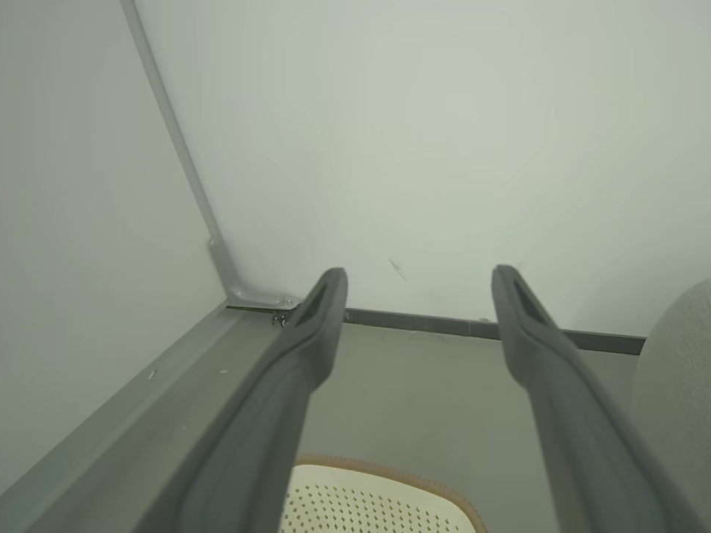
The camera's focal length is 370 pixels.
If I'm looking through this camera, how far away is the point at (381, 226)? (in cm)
84.2 cm.
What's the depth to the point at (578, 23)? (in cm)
51.9 cm.
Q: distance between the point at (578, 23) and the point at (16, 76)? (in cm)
90.5 cm.
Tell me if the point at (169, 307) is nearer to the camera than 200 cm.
Yes.
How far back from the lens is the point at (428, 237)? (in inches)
31.5 in.
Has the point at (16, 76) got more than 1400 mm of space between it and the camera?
No.
